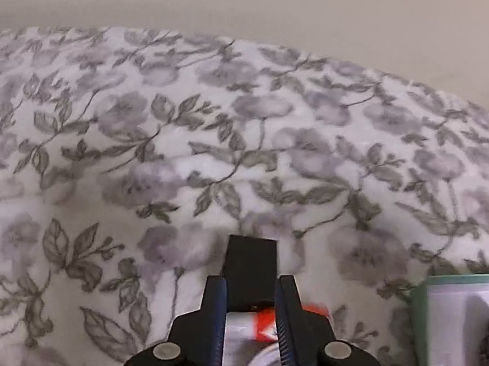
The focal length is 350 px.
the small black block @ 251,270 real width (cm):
4
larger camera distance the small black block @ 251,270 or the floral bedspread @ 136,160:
floral bedspread
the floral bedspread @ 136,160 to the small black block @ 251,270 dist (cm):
16
